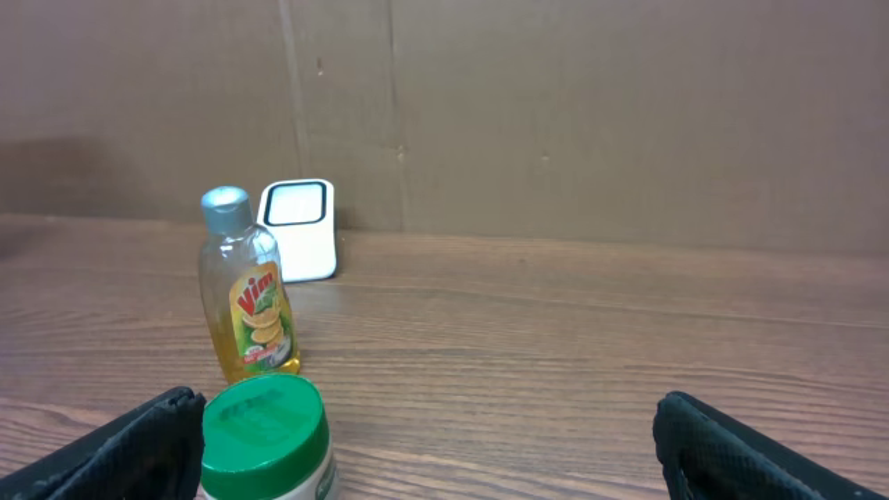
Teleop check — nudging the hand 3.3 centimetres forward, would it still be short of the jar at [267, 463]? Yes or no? yes
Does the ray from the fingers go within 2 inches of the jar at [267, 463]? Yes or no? no
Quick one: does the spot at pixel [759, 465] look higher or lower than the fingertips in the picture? lower
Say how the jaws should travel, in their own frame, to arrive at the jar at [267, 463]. left 8.1 centimetres, down 10.6 centimetres, forward 7.5 centimetres
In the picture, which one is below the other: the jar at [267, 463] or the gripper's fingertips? the jar at [267, 463]
